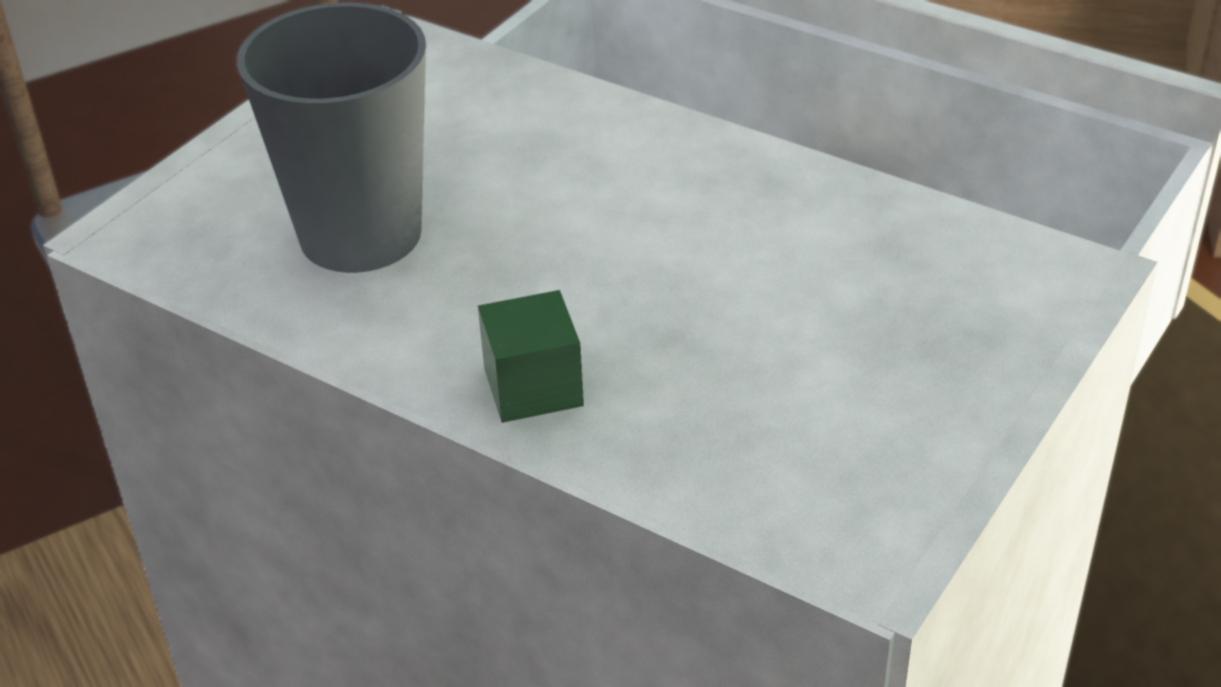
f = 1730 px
> What depth does the camera see the cup at x=342, y=141 at, in cm? No need to be exact.
66
> the depth at point x=1051, y=178, in cm? No need to be exact.
88
> Depth order question: does the cube at x=531, y=356 come after point x=1108, y=126 going away from the camera? Write 1 for yes and 0 for no.
0
> Checking: how far is the cup at x=342, y=141 from point x=129, y=259, in cm? No need to be exact.
12
> Of the two, point x=578, y=453 and point x=129, y=259, which one is farther back?
point x=129, y=259
> Distance of point x=451, y=20 from camera < 700 centimetres? Write 1 for yes and 0 for no.
1
